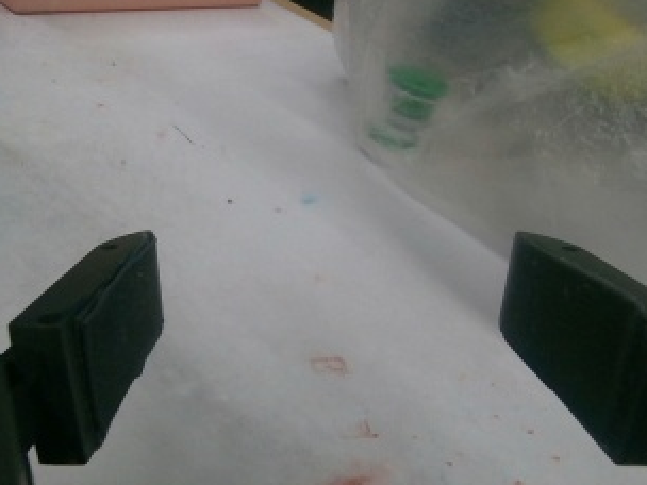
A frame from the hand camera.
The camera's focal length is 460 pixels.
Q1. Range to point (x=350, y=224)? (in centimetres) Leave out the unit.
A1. 25.1

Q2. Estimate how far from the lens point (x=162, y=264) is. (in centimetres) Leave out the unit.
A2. 19.1

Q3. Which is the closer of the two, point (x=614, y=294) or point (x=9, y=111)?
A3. point (x=614, y=294)

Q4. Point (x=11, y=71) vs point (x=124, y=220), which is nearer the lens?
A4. point (x=124, y=220)

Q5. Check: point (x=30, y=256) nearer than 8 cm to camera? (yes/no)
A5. no

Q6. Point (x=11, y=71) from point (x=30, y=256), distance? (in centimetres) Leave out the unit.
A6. 16.4

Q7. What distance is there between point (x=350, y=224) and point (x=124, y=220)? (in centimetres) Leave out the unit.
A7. 11.5

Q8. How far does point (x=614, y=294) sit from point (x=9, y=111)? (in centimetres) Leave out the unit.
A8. 28.2

